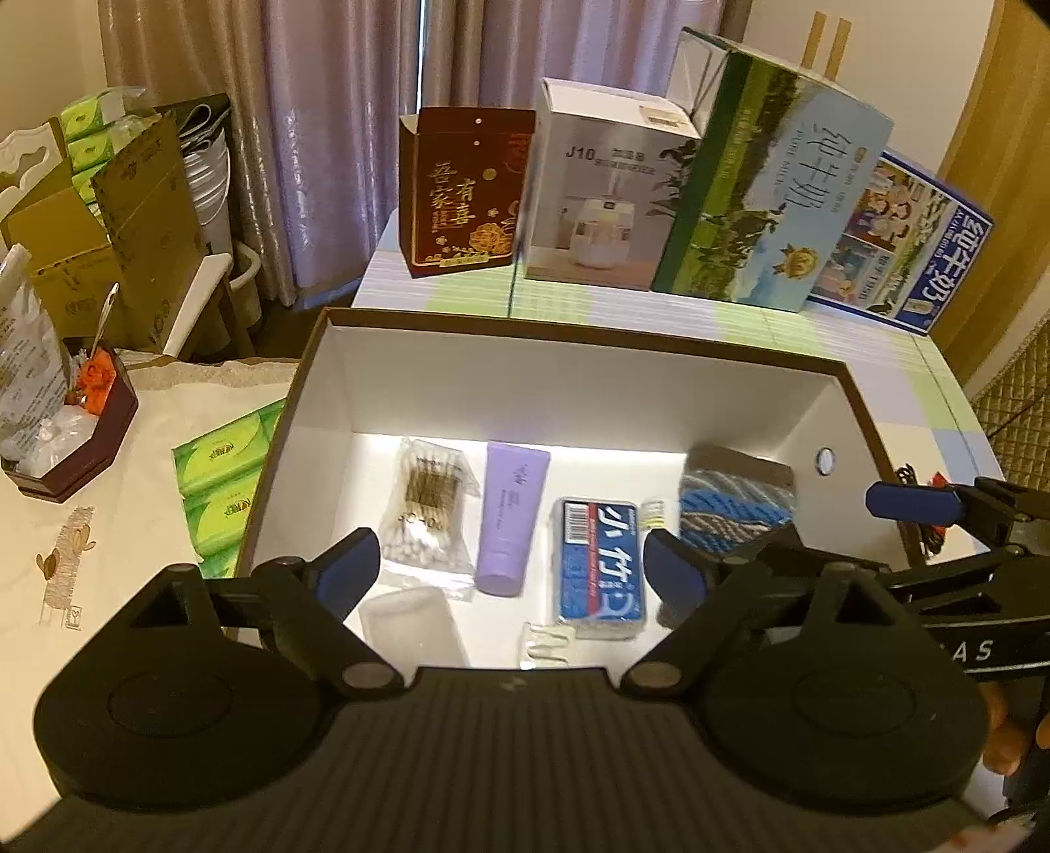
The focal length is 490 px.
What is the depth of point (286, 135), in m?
1.078
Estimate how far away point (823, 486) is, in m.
0.298
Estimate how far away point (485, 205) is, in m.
0.418
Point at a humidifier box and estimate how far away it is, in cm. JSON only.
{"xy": [610, 161], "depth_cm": 37.5}
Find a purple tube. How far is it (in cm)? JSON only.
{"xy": [516, 472], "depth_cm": 32.6}
